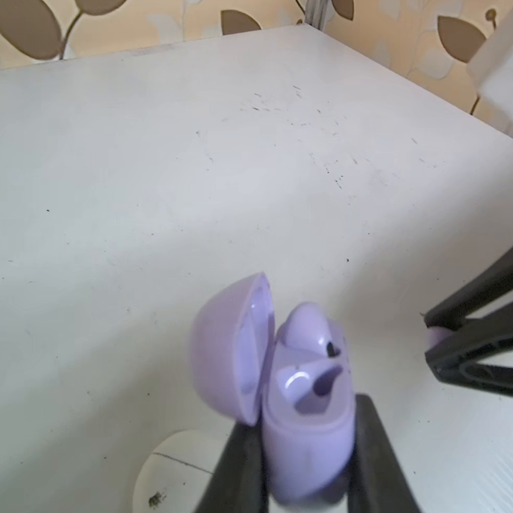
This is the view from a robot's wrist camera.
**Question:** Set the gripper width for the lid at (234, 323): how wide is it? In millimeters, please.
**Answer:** 21mm

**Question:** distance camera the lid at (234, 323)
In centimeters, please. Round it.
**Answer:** 8cm

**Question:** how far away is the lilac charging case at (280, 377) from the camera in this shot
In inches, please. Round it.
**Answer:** 3in

